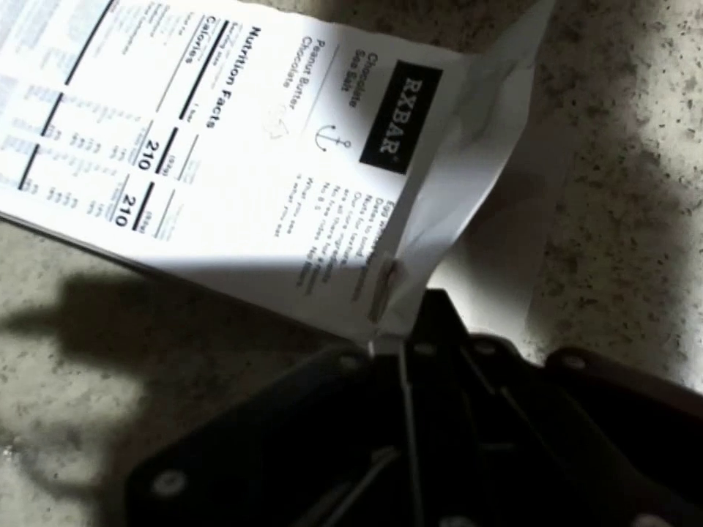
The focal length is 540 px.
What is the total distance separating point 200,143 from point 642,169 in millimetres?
198

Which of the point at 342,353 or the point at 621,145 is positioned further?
the point at 621,145

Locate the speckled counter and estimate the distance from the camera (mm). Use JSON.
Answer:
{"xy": [677, 219], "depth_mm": 248}

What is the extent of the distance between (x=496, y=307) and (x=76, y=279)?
209 mm

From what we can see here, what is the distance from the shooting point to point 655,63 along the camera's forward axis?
0.866 feet

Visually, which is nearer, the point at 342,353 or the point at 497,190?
the point at 342,353

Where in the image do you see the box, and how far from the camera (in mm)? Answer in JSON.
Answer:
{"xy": [158, 146], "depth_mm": 210}

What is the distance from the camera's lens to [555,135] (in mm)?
261

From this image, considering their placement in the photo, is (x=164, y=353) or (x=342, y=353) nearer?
(x=342, y=353)

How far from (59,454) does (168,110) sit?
0.171m

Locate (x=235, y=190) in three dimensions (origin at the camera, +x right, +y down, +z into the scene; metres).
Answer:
(-0.044, -0.028, 0.203)

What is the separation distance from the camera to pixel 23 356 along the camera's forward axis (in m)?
0.264

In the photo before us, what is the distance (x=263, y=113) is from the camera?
0.681 ft

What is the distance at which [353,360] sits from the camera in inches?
4.76

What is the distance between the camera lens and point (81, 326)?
0.868ft

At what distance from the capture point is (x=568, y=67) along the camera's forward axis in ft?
0.877

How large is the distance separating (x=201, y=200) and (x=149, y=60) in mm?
66

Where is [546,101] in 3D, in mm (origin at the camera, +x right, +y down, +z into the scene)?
(94, -78, 265)

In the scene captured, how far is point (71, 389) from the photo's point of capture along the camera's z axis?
0.258 meters
